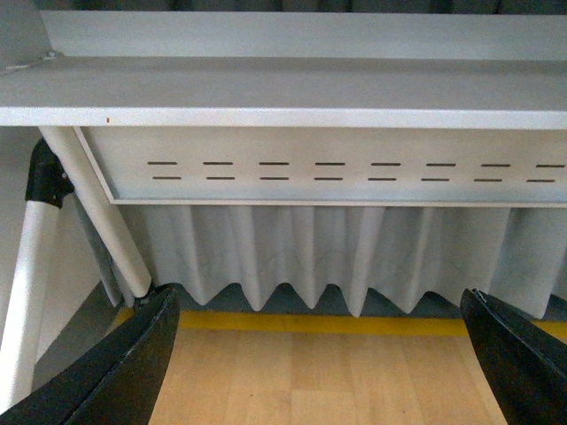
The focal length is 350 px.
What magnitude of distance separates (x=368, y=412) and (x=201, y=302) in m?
0.398

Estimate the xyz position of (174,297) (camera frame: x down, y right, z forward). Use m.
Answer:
(0.022, -0.030, 0.098)

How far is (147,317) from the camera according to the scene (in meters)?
0.084

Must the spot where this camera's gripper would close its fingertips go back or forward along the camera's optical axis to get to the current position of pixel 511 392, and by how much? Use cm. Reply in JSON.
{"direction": "back", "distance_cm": 2.1}

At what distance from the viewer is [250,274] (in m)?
0.717

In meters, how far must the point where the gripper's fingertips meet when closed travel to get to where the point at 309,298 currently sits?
0.670

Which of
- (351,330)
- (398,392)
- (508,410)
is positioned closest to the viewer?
(508,410)

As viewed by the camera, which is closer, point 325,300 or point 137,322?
point 137,322

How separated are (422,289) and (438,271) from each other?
0.053 metres

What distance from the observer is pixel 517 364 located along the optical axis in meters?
0.078

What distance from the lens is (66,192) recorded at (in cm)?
52.1

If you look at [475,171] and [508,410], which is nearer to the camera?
[508,410]

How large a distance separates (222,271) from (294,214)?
0.243 metres

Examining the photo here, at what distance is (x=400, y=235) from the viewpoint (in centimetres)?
71.8

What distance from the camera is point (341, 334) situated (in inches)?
30.64

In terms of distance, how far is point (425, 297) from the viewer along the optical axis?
0.804 metres

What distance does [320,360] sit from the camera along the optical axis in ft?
2.363

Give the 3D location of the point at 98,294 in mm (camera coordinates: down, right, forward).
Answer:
(152, -366, 697)

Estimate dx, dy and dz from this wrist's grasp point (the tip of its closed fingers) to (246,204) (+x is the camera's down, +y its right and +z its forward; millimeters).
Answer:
(-44, -71, 498)

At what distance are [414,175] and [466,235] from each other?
0.713 ft

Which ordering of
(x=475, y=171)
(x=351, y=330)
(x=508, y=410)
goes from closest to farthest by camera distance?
(x=508, y=410) → (x=475, y=171) → (x=351, y=330)

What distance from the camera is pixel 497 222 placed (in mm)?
618

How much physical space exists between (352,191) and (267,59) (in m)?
0.245

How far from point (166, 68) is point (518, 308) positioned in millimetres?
794

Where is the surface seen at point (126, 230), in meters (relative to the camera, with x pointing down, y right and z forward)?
(0.023, -0.278, 0.624)

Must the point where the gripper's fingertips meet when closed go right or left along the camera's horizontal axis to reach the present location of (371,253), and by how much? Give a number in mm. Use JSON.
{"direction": "right", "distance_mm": 161}

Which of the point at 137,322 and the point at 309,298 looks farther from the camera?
the point at 309,298
